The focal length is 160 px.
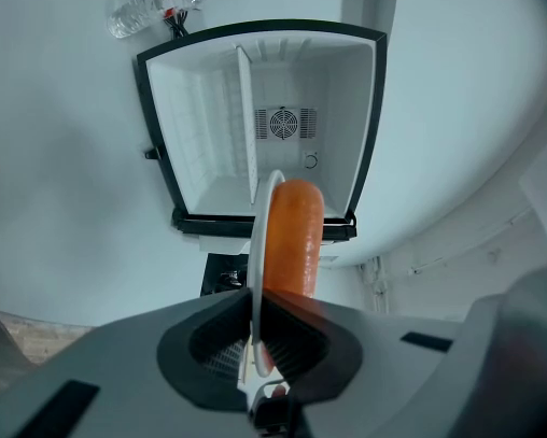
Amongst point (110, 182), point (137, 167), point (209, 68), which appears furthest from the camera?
point (209, 68)

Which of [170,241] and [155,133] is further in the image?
[170,241]

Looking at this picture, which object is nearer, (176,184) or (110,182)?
(110,182)

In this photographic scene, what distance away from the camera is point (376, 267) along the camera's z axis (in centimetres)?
283.5

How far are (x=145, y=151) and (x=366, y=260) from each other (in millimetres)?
3578

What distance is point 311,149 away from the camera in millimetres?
493

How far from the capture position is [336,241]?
1.304 feet

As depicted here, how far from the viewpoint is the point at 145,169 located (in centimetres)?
28.6

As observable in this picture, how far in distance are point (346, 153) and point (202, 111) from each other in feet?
1.38

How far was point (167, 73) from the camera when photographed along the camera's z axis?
0.737 ft

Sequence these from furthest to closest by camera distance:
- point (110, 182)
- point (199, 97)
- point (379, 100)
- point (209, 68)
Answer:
point (199, 97), point (209, 68), point (379, 100), point (110, 182)

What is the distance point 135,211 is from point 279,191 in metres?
0.32

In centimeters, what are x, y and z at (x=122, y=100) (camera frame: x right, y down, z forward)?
(-27.9, -22.4, 18.1)

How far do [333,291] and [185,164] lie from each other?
3.72m

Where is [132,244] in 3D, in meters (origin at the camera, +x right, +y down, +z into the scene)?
(-0.288, 0.059, 0.263)

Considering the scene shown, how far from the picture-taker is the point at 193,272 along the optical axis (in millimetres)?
536

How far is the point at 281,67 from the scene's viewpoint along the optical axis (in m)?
0.34

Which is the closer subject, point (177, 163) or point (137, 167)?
point (137, 167)

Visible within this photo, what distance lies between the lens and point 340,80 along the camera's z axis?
0.30 m

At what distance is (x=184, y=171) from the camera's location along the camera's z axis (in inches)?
14.32

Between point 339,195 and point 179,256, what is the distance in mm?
491

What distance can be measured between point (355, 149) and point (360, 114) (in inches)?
2.75

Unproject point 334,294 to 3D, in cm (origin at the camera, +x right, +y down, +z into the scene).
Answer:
(131.4, 160.3, 328.2)
